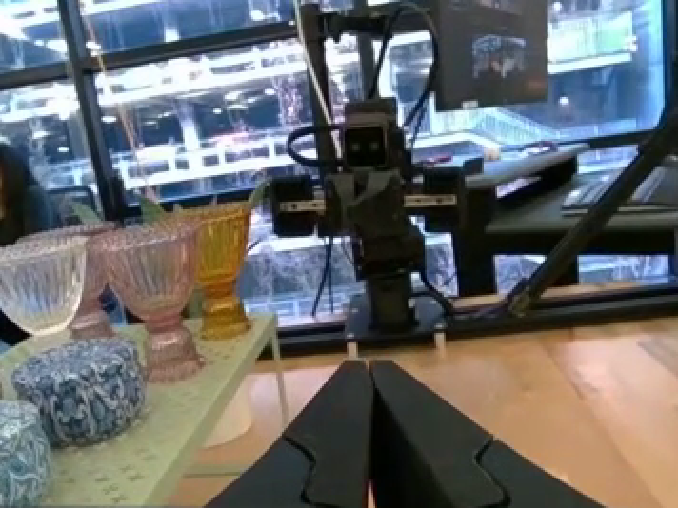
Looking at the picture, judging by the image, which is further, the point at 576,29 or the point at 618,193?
the point at 576,29

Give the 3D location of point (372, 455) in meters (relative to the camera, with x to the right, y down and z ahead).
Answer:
(0.004, 0.026, 0.080)

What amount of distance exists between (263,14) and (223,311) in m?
3.096

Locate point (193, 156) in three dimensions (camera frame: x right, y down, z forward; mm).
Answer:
(-803, -530, 3366)

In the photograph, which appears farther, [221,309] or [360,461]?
[221,309]

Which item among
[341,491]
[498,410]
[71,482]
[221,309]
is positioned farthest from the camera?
[498,410]

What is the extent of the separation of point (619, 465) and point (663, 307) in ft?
1.166

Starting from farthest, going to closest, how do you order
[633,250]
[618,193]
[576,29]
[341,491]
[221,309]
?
[576,29] → [633,250] → [618,193] → [221,309] → [341,491]

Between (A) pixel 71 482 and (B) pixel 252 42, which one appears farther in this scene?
(B) pixel 252 42

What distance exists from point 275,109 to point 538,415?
9.708ft

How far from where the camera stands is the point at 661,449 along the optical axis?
0.468 m

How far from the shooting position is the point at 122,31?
3.247 metres

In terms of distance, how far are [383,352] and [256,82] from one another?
2.792 m

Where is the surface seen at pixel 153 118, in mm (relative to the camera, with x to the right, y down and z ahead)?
(-1016, -735, 3338)

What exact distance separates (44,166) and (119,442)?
11.505 feet

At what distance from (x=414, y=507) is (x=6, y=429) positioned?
0.205 m

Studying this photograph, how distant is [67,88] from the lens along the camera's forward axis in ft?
10.833

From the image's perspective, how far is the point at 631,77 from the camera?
10.339 feet

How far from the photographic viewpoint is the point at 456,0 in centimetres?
114.3

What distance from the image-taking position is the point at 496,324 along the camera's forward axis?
753mm

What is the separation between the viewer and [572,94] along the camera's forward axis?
10.425 ft

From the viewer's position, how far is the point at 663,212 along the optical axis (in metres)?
0.957

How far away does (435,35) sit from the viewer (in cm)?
110.7
